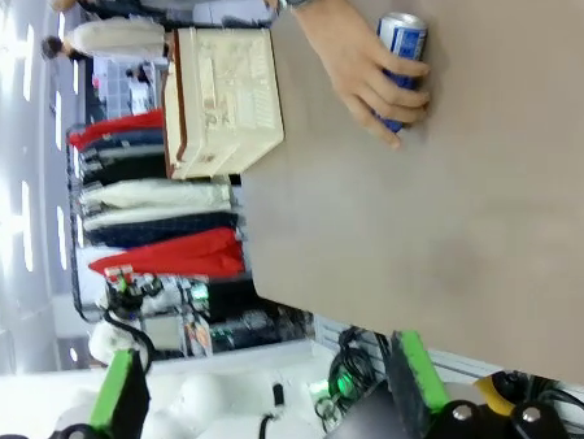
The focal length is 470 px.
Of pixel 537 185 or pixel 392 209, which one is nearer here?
pixel 537 185

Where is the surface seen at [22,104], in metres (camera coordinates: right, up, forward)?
(-3.444, 1.453, 5.135)

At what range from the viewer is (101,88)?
271.59 inches

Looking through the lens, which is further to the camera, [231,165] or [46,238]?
[46,238]

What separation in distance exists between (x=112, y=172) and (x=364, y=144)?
1772 millimetres

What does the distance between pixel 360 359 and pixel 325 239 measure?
13.71 inches

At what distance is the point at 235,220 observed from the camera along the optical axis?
2.27 m

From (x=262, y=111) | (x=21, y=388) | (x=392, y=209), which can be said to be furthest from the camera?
(x=21, y=388)

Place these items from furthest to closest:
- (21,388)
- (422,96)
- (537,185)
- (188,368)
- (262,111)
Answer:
(188,368) → (21,388) → (262,111) → (422,96) → (537,185)

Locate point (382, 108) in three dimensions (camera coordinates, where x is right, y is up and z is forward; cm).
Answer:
(10.0, 12.1, 49.5)

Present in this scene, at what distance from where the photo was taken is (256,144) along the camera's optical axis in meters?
0.94

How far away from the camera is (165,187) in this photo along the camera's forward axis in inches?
82.62

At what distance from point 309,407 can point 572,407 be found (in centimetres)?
70.0

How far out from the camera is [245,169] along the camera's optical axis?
4.049 ft

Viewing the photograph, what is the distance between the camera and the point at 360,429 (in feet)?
2.58

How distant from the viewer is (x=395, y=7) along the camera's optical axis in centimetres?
51.2

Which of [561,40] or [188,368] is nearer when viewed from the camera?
[561,40]

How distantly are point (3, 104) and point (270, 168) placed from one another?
459.2cm

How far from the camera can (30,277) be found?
5.23 m

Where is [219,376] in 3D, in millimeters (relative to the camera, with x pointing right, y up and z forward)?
(-162, -356, 1008)

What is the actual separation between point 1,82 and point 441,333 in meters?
5.17

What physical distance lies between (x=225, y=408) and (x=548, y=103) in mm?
885

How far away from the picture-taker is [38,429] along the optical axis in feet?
5.48
